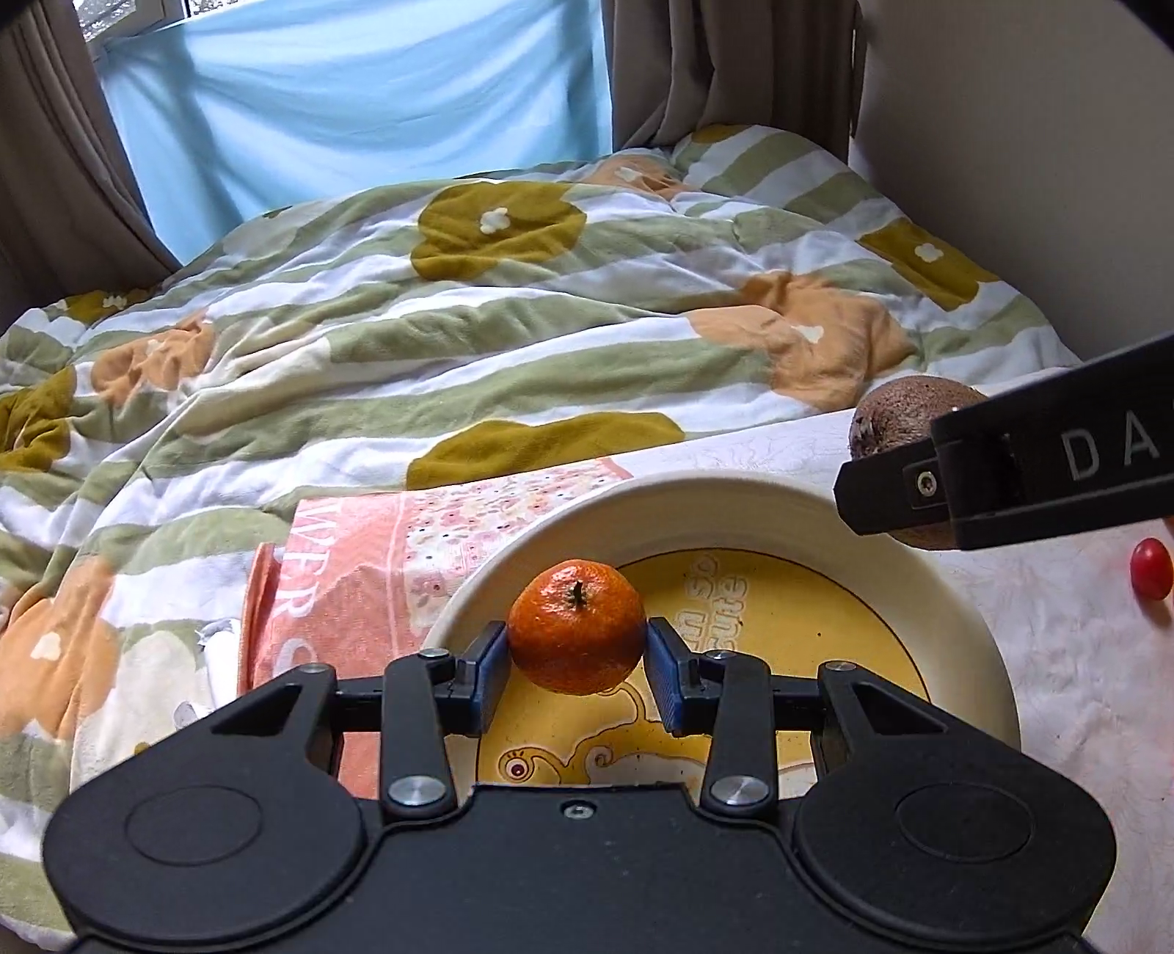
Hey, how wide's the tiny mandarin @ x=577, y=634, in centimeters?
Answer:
3.6 cm.
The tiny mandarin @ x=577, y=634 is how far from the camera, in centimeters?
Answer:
13.3 cm.
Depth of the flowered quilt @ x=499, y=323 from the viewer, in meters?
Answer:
0.617 m.
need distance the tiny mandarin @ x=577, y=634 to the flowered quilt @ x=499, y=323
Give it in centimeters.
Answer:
55.3 cm.
